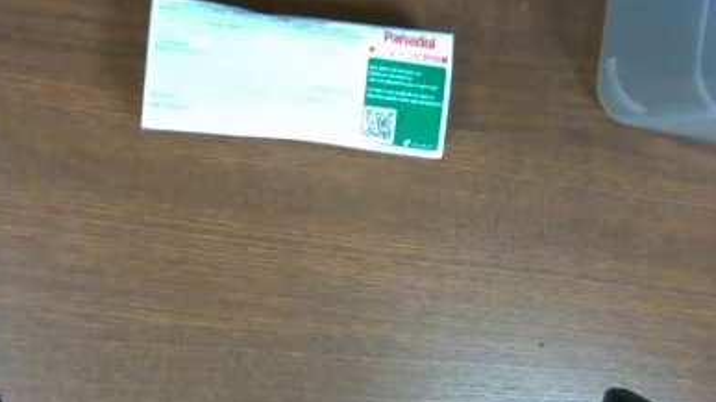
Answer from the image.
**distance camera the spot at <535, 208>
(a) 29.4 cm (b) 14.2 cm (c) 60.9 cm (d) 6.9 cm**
(a) 29.4 cm

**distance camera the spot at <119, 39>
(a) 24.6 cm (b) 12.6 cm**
(a) 24.6 cm

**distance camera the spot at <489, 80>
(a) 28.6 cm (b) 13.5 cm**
(a) 28.6 cm

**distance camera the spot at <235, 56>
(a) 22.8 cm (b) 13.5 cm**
(a) 22.8 cm

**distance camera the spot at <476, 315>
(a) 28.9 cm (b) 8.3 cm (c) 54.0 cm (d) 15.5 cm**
(a) 28.9 cm

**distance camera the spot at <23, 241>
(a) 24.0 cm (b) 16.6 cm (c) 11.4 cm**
(a) 24.0 cm

